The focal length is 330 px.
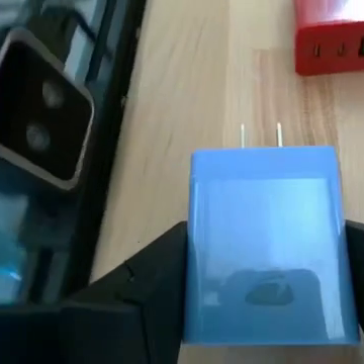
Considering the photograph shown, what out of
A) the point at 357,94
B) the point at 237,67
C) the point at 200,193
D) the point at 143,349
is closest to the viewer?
the point at 143,349

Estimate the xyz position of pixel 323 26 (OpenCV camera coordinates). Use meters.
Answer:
(0.052, -0.058, 0.114)

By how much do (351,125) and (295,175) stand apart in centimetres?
4.9

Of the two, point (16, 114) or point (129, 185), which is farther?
point (129, 185)

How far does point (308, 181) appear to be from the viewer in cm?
9.3

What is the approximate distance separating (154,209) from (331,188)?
72mm

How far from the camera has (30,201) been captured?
5.81 inches

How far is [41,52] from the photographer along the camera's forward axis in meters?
0.124

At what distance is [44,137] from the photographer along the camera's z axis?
0.122m

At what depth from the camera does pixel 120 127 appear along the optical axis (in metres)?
0.160

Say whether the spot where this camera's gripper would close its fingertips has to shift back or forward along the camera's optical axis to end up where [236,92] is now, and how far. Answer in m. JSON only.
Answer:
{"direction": "forward", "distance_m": 0.041}

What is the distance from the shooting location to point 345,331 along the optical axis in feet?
0.252

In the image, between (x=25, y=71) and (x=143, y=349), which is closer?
(x=143, y=349)

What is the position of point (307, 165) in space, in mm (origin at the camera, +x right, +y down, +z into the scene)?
(38, -5, 95)

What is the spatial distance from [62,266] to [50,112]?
2.28 inches

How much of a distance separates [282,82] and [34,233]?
12.2 centimetres

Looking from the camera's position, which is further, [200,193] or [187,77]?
[187,77]

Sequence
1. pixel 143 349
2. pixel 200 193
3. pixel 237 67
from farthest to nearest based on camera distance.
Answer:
pixel 237 67
pixel 200 193
pixel 143 349

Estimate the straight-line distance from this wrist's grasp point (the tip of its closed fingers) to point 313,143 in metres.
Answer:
0.046

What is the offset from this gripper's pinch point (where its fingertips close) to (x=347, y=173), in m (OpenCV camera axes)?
(0.034, -0.021, 0.010)

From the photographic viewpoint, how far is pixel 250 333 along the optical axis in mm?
82

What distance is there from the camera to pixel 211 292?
3.44 inches

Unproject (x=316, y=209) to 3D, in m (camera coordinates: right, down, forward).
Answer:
(0.038, 0.008, 0.089)

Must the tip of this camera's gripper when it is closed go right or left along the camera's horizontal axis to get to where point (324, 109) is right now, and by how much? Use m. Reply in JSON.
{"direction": "right", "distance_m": 0.031}

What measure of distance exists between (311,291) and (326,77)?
0.316ft

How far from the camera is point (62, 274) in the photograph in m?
0.134

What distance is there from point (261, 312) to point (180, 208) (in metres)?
0.059
